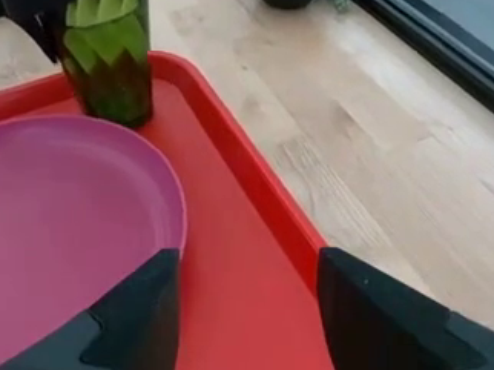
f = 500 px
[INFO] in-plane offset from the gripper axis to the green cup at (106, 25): 8.1 centimetres left; 3.5 centimetres up
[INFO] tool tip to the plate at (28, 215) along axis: 26.1 centimetres
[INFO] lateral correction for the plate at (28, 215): left
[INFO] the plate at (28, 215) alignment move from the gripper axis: 14.5 centimetres left; 10.7 centimetres down
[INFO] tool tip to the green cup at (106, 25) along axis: 29.7 centimetres
